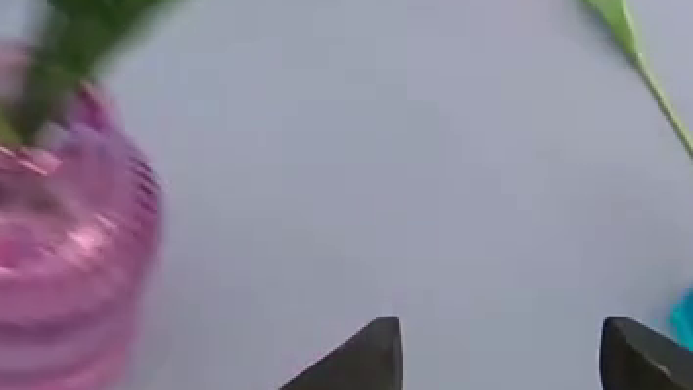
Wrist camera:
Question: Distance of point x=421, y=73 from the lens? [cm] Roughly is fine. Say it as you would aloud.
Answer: Thirty-eight centimetres.

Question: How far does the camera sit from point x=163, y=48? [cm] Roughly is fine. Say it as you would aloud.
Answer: Thirty-two centimetres.

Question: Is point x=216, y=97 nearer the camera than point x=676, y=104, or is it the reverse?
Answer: Point x=216, y=97.

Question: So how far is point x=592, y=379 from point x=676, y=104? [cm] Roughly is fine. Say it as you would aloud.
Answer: Twenty-seven centimetres.

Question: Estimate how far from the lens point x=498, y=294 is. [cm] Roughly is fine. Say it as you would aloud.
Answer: Thirty-two centimetres.

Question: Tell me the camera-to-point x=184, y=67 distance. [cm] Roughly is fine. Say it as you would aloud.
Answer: Thirty-two centimetres.

